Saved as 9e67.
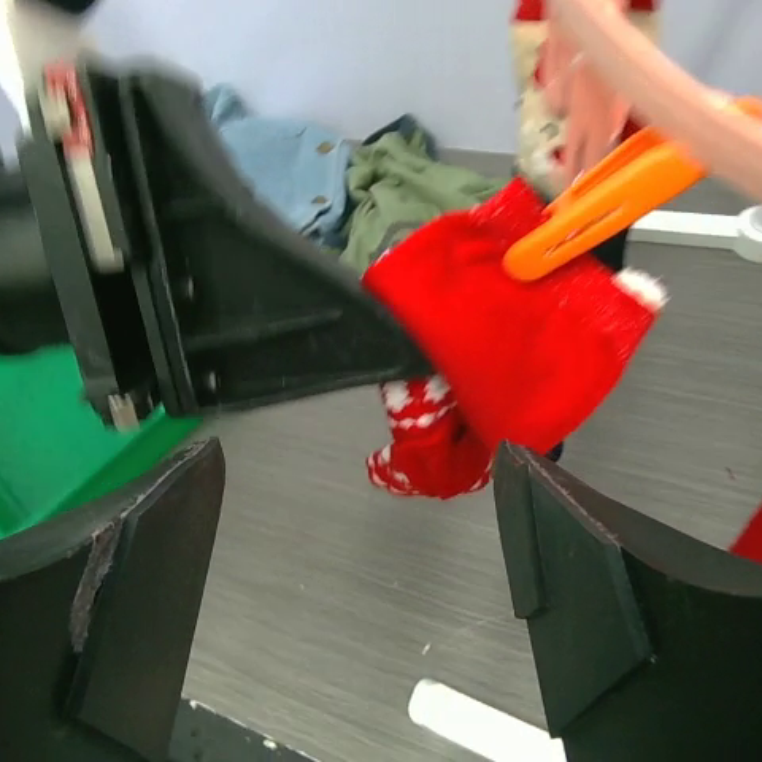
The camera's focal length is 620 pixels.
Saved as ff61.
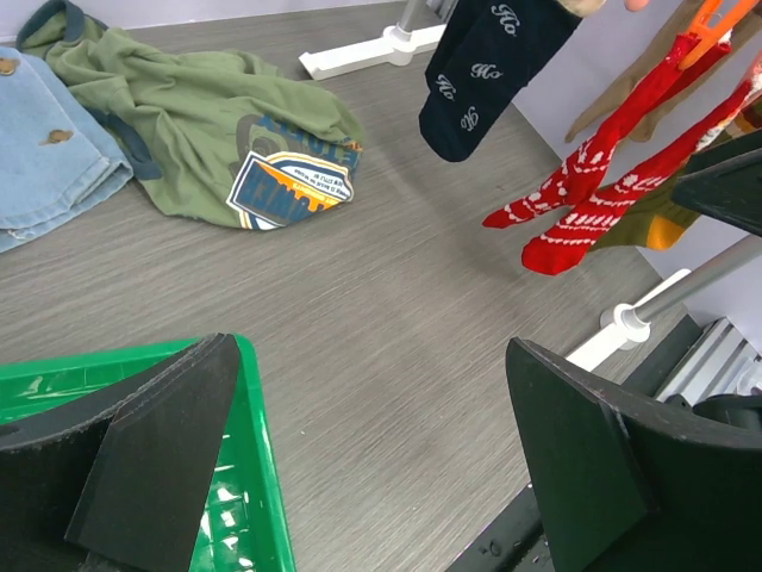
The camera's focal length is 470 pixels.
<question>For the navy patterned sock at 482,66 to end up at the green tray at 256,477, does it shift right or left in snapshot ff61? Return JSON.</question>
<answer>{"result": "left"}</answer>
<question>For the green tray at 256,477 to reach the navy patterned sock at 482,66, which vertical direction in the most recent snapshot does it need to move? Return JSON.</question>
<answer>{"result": "up"}</answer>
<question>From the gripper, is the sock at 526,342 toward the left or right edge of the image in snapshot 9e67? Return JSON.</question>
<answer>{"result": "right"}</answer>
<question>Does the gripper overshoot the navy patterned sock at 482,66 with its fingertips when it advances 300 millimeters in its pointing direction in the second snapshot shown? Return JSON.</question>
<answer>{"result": false}</answer>
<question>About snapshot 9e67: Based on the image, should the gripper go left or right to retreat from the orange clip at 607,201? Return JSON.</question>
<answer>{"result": "left"}</answer>
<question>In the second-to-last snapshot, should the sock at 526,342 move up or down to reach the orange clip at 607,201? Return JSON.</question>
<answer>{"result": "up"}</answer>
